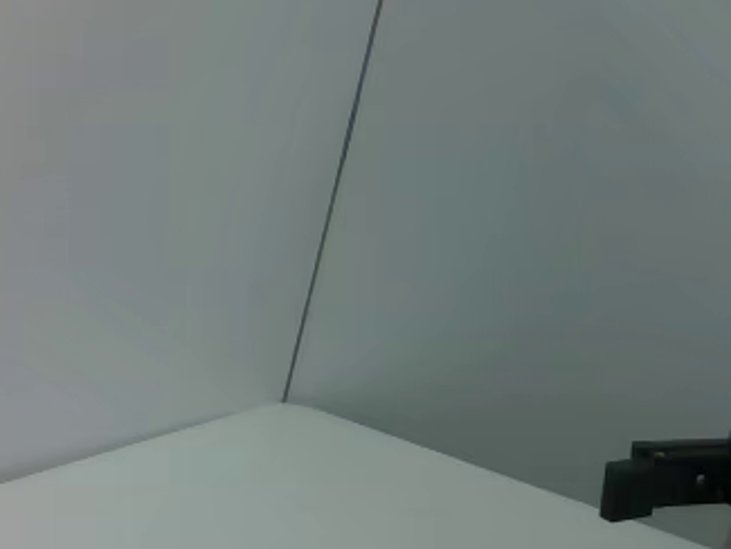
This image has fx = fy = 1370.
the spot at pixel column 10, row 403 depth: 25.7 in
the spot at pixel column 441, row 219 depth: 35.7 in
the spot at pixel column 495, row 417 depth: 36.7 in
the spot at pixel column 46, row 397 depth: 26.6 in
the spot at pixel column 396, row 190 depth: 35.6 in
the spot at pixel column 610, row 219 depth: 35.6 in
